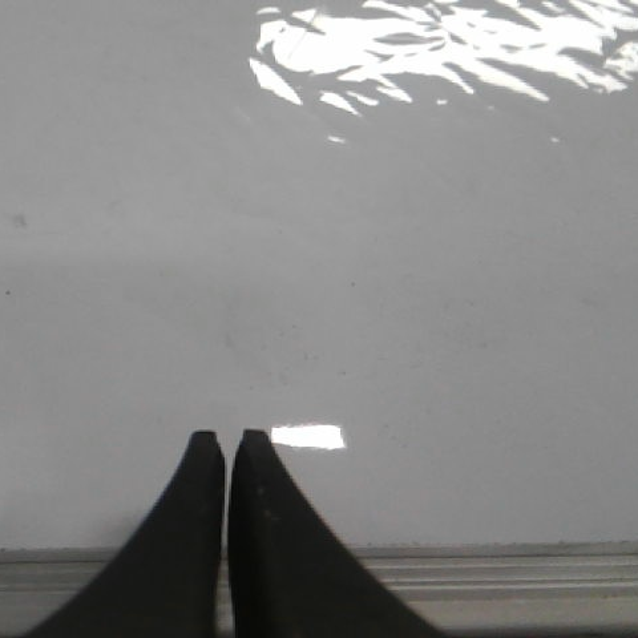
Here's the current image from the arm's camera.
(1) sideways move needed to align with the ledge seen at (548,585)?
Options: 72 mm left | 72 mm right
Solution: 72 mm right
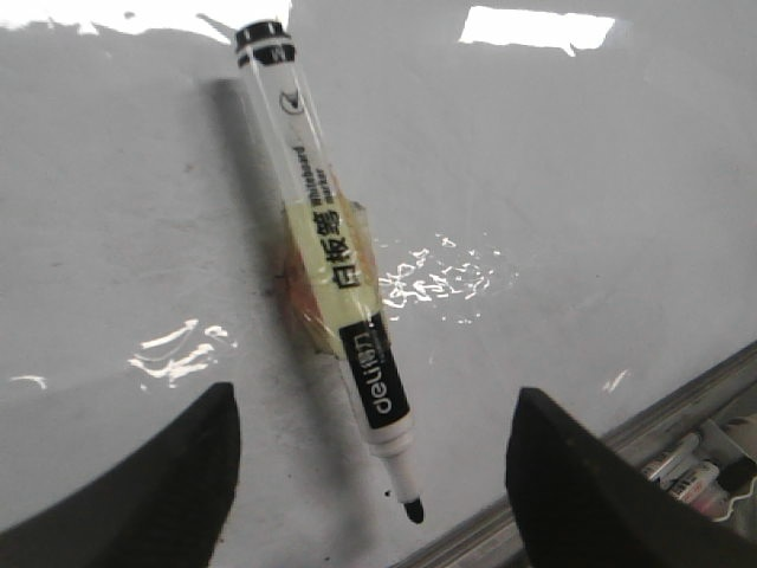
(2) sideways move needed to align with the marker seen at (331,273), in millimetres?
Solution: 11 mm left.
